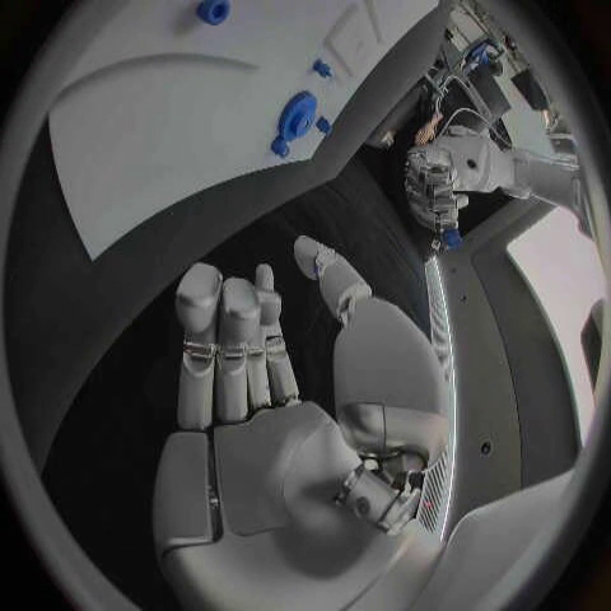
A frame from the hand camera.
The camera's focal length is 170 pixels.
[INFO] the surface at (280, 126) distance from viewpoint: 164 mm
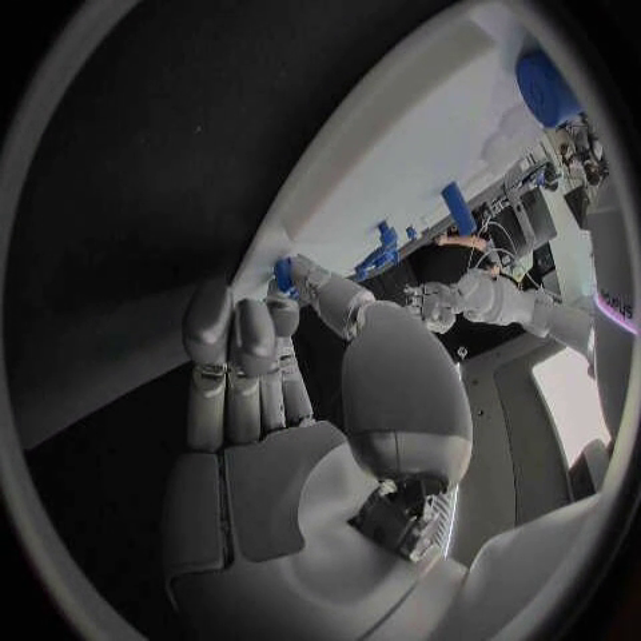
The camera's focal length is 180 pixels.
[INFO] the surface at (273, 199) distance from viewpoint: 81 mm
